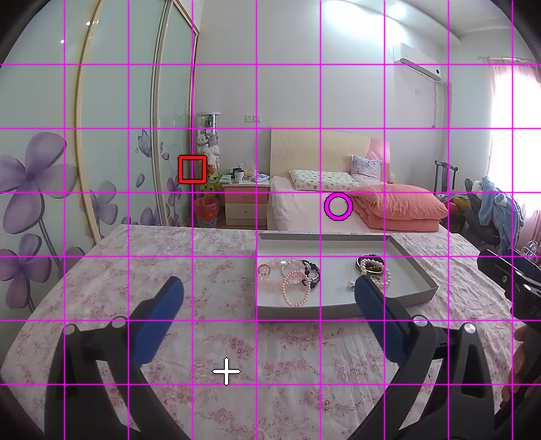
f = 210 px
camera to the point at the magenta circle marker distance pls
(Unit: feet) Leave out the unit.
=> 5.2
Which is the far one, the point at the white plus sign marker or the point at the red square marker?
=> point at the red square marker
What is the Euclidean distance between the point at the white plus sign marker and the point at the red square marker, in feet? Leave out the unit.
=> 7.6
